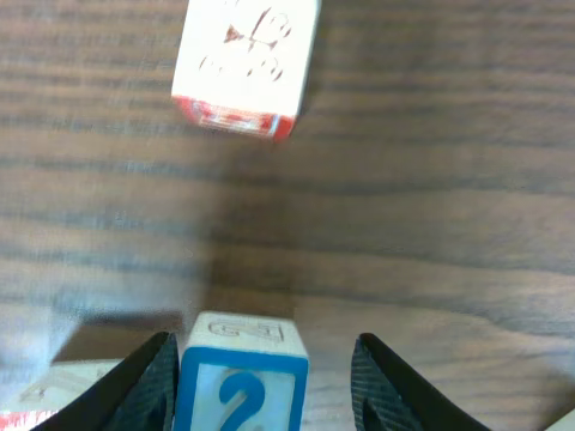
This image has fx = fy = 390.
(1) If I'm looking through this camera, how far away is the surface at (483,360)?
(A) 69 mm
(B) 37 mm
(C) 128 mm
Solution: (C) 128 mm
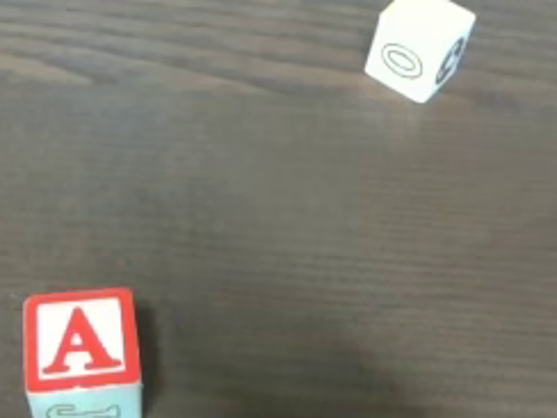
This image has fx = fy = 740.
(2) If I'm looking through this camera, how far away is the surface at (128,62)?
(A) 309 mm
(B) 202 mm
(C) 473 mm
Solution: (A) 309 mm
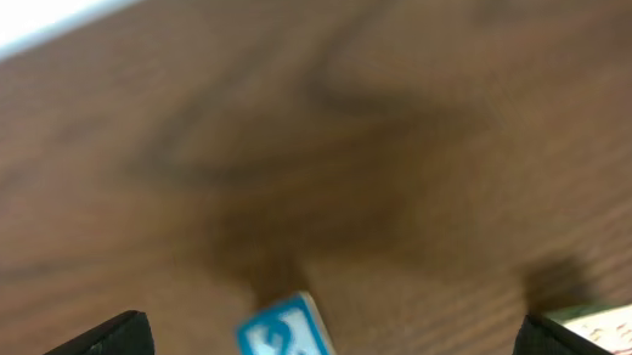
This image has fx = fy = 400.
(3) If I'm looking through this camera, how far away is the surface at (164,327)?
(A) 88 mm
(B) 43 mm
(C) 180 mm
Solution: (C) 180 mm
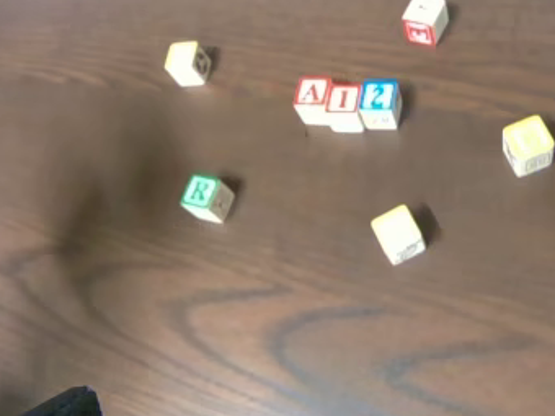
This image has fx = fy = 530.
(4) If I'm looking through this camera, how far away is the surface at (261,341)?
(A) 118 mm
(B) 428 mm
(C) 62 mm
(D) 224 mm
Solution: (B) 428 mm
